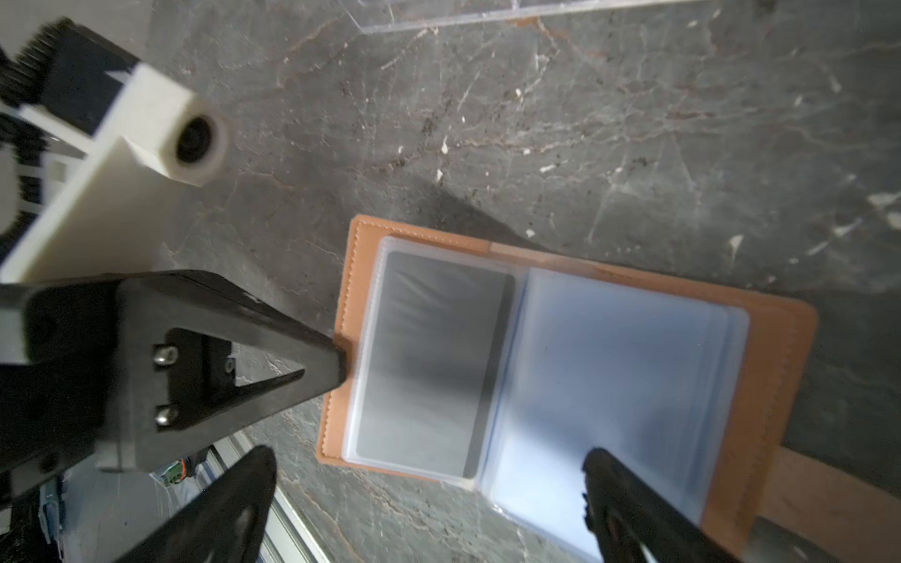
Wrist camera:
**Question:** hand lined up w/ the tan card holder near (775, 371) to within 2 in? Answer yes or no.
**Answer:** no

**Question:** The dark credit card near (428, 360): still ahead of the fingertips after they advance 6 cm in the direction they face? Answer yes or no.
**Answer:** no

